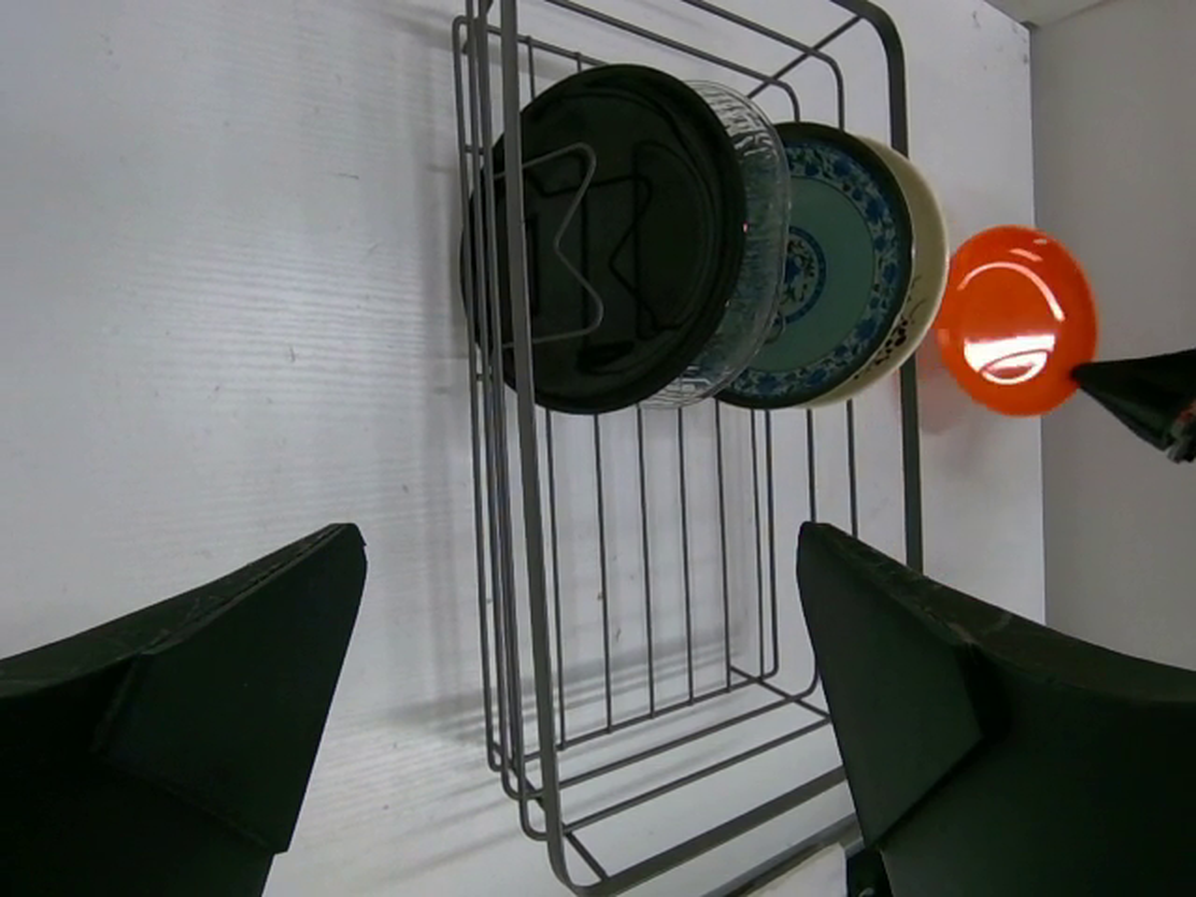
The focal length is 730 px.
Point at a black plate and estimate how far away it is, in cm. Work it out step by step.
Location: (654, 234)
Endpoints: (629, 65), (642, 399)
Size in pixels = √((642 - 629)² + (399 - 65)²) = 334 px
True size ≈ 14.1 cm
Distance from the camera = focal length · true size / size in pixels = 730 · 14.1 / 334 = 30.8 cm
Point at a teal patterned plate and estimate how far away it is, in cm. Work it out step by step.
Location: (849, 262)
Endpoints: (800, 403), (858, 141)
Size in pixels = √((858 - 800)² + (403 - 141)²) = 268 px
True size ≈ 13.5 cm
Distance from the camera = focal length · true size / size in pixels = 730 · 13.5 / 268 = 36.8 cm
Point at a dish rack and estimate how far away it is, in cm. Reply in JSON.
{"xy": [612, 727], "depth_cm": 41.7}
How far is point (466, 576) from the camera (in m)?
0.371
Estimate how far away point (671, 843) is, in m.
0.453
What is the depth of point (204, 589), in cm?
10.6
